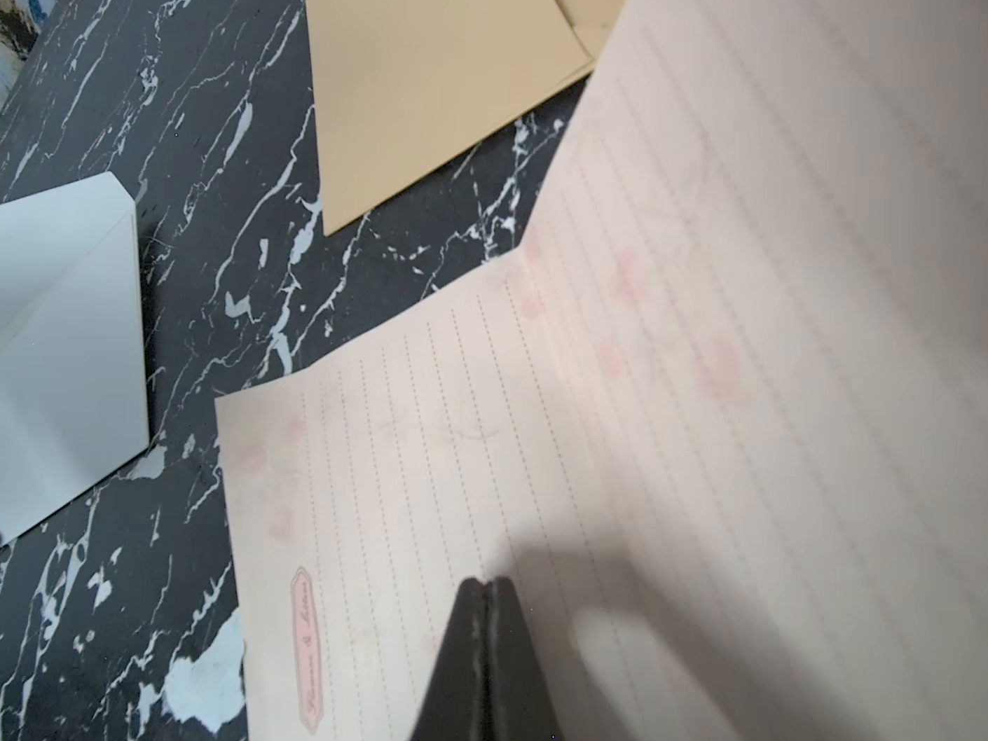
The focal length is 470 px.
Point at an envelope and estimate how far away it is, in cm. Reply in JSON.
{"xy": [31, 384], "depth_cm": 22.4}
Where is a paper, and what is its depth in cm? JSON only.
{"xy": [773, 218], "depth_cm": 5.5}
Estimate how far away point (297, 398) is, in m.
0.145
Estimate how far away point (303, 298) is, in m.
0.155
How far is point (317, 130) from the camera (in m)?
0.173
